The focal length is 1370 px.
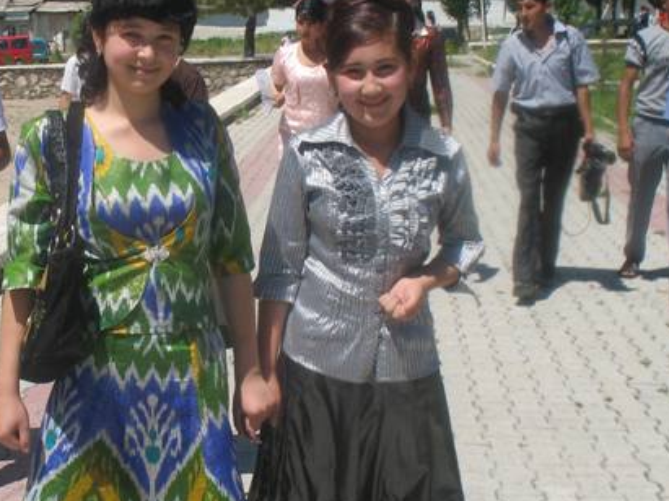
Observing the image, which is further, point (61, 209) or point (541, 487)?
point (541, 487)

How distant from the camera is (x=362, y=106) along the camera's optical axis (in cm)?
324

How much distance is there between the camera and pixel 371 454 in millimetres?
3329

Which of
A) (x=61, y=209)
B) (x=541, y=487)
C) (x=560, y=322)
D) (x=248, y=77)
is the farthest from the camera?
(x=248, y=77)

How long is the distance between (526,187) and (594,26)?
34.7 meters

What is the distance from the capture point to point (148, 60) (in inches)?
119

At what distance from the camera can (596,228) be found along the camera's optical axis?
11204 millimetres

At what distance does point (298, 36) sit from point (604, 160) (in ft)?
9.22

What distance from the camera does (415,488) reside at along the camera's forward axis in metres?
3.31

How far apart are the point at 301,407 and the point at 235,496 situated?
11.7 inches

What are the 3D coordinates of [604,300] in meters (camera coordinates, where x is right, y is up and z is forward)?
(1.66, -0.31, 8.56)

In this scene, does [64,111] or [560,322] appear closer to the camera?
[64,111]

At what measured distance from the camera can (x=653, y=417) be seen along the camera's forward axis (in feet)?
20.3

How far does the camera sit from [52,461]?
3.08m

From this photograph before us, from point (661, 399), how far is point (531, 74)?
2.50 metres

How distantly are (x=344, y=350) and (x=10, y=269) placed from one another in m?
0.82

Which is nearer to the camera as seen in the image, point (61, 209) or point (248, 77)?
point (61, 209)

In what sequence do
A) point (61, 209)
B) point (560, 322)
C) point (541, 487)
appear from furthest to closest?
point (560, 322)
point (541, 487)
point (61, 209)

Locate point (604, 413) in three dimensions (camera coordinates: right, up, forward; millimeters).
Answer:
(1213, -737, 6240)

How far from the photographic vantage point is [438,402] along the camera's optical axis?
132 inches

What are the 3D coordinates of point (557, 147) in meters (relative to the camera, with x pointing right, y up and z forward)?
(1.33, 0.62, 8.27)

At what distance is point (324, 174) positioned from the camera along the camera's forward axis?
330cm

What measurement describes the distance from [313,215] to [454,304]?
526 cm
